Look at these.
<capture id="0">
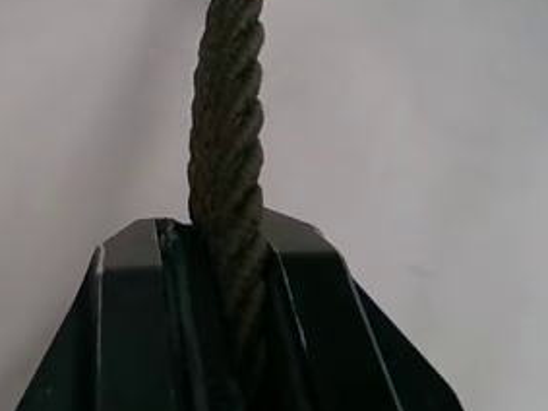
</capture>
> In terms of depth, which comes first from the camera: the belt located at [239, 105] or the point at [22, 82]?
The belt located at [239, 105]
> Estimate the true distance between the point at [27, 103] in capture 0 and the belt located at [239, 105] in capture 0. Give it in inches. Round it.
About 5 inches
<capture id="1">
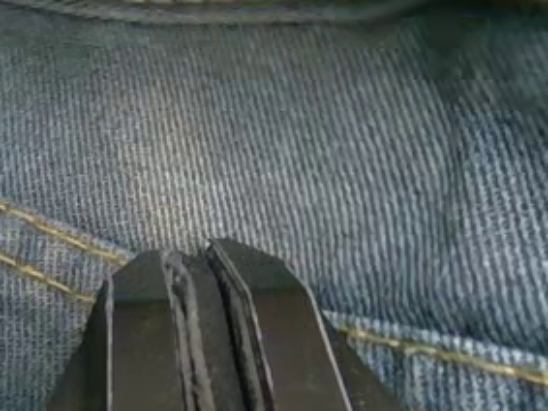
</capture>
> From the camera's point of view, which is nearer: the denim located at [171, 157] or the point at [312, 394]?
The point at [312, 394]
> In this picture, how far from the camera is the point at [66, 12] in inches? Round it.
About 4 inches
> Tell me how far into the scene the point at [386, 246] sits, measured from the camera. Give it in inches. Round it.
About 4 inches
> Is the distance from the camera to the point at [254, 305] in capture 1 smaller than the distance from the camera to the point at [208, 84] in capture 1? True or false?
True
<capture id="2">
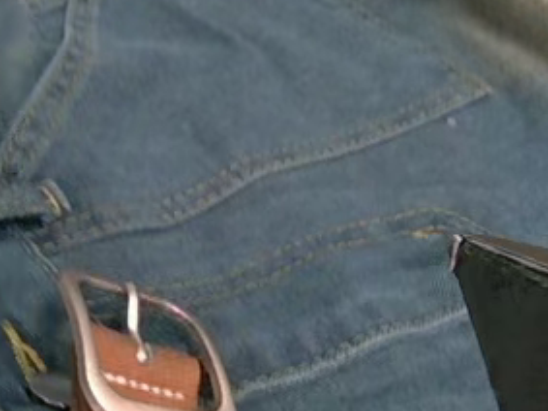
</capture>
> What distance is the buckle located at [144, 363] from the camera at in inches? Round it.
About 6 inches
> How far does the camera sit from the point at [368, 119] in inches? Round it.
About 11 inches
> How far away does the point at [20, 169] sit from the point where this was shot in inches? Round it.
About 9 inches
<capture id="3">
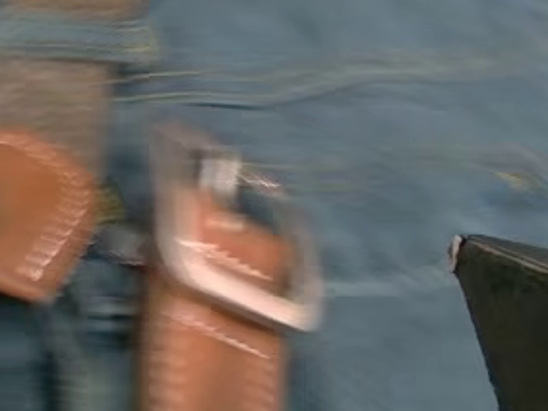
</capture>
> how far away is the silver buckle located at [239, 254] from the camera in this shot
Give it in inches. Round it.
About 6 inches
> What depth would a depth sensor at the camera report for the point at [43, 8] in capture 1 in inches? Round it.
About 4 inches
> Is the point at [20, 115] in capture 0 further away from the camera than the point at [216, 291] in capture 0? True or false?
True
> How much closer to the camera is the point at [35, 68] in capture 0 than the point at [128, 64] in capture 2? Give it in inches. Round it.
3 inches
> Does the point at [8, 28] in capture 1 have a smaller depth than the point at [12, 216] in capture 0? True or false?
True
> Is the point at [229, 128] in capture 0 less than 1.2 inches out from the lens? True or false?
False
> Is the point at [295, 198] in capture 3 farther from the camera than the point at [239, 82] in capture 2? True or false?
False
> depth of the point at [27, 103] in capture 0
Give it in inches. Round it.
About 8 inches
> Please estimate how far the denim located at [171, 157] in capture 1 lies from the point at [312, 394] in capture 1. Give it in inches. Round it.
About 2 inches
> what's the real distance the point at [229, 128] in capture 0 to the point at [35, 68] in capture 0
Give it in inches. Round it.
About 5 inches
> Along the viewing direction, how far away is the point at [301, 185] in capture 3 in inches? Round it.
About 8 inches
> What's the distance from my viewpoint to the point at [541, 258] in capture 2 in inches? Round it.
About 4 inches
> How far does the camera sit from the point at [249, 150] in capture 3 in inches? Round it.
About 8 inches
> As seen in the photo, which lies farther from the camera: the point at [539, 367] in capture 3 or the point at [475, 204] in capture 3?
The point at [475, 204] in capture 3
